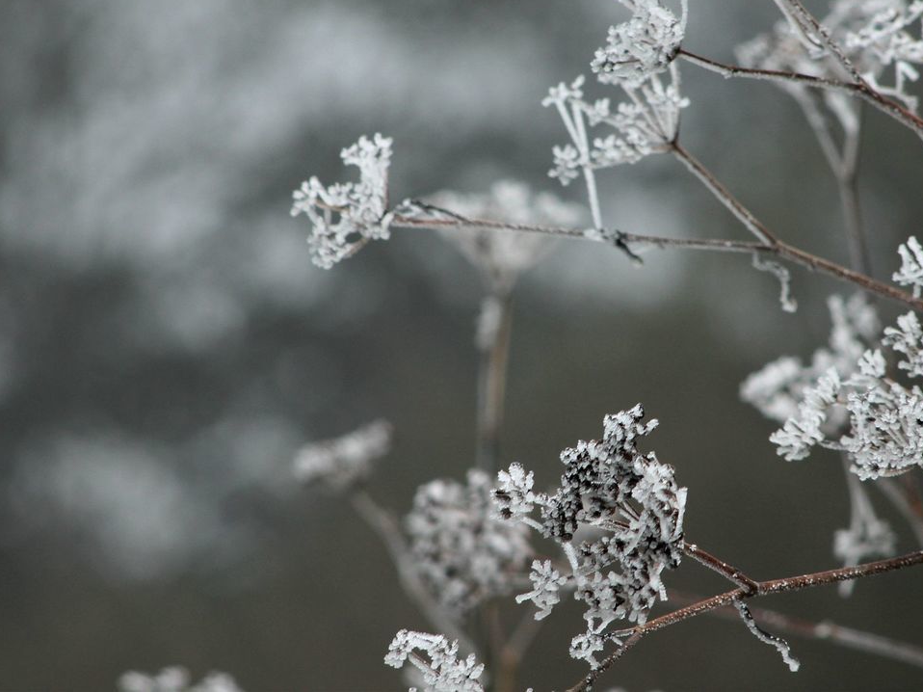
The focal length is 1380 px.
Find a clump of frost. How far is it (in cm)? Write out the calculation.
Position in the image: (613, 521)
Endpoints: (595, 665), (607, 415)
Apparent span = √((607 − 595)² + (665 − 415)²) = 250 px
True span ≈ 3.7 cm
Depth = focal length × true span ÷ apparent span = 1380 × 3.7 ÷ 250 = 20.4 cm
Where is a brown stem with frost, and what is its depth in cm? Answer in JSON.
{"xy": [721, 244], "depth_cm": 23.0}
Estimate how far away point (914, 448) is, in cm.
20.4
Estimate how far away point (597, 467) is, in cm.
20.2
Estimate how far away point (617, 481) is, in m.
0.202
